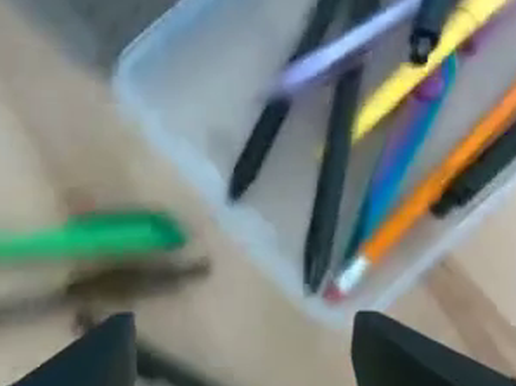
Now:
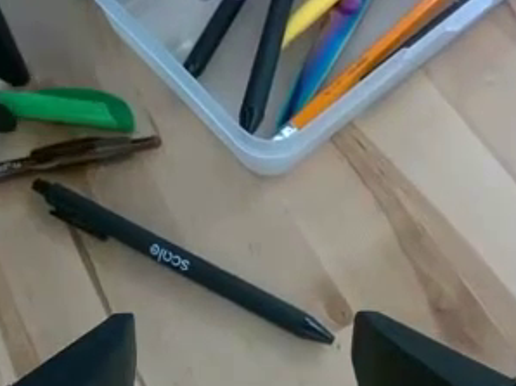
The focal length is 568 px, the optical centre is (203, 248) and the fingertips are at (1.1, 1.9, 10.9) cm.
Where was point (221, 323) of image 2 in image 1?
out of view
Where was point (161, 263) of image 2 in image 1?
out of view
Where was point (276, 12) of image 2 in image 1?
[340, 111]
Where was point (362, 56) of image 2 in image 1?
[447, 160]
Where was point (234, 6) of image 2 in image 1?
[285, 103]
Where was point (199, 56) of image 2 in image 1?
[248, 166]
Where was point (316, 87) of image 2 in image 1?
[389, 204]
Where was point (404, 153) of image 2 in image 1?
[499, 281]
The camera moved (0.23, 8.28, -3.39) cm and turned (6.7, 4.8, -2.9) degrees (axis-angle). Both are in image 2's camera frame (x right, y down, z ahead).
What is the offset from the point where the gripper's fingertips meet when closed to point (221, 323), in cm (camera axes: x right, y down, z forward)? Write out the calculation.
Same point in image 1: out of view, so can't triangulate
Depth ≈ 22.8 cm
Right of the camera = (x - centre x) × depth / focal length = (221 - 203) × 22.8 / 568 = 0.7 cm
Down from the camera = (y - centre y) × depth / focal length = (323 - 248) × 22.8 / 568 = 3.0 cm
From the fingertips = (right, down, depth) - fingertips = (0.7, 3.0, 22.8) - (1.1, 1.9, 10.9) = (-0.4, 1.1, 11.9) cm
Between the fingers? no
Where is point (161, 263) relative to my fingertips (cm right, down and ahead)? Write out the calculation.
Same point in image 1: out of view, so can't triangulate
Depth ≈ 23.4 cm
Right of the camera = (x - centre x) × depth / focal length = (161 - 203) × 23.4 / 568 = -1.7 cm
Down from the camera = (y - centre y) × depth / focal length = (263 - 248) × 23.4 / 568 = 0.6 cm
From the fingertips = (right, down, depth) - fingertips = (-1.7, 0.6, 23.4) - (1.1, 1.9, 10.9) = (-2.8, -1.3, 12.5) cm
Between the fingers? no
